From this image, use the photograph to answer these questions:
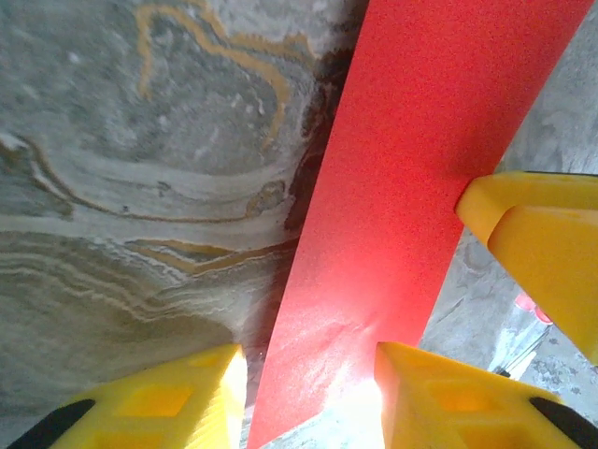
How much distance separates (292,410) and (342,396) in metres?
0.031

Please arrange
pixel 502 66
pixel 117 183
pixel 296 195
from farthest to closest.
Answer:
pixel 502 66
pixel 296 195
pixel 117 183

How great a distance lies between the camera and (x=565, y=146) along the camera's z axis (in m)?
0.191

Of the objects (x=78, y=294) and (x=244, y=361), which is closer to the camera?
(x=78, y=294)

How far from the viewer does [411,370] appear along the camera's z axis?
2.88 inches

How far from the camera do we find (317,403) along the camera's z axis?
0.140 m

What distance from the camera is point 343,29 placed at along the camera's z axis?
6.8 cm

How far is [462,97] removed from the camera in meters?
0.103

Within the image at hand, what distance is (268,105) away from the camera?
0.066m

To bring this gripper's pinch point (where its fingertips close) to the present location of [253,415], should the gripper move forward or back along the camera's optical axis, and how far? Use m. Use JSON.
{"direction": "forward", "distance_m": 0.021}

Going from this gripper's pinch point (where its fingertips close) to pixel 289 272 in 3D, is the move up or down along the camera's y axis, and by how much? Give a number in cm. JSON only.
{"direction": "up", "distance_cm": 2.3}

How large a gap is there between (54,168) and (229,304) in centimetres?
4.7

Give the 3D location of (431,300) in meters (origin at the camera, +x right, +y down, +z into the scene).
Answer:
(0.056, 0.033, 0.162)

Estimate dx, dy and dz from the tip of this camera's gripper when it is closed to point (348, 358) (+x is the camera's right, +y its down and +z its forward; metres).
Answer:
(0.015, 0.015, 0.044)

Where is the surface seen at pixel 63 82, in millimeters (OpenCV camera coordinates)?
(-30, -18, 46)

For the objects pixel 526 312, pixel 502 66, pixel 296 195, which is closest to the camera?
pixel 296 195

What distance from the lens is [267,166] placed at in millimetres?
73

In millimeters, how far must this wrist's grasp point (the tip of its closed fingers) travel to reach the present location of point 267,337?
14

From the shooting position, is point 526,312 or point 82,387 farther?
point 526,312

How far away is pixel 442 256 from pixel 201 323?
0.334ft

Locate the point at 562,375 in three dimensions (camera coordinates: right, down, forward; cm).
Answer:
(44.9, 26.1, 63.0)

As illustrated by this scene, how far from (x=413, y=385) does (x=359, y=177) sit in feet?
0.157

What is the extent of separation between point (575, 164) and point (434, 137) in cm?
17.1

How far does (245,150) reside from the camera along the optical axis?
0.067m

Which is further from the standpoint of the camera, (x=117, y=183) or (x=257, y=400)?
(x=257, y=400)

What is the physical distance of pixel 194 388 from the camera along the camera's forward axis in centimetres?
6.8

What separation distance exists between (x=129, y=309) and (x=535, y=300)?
3.85 inches
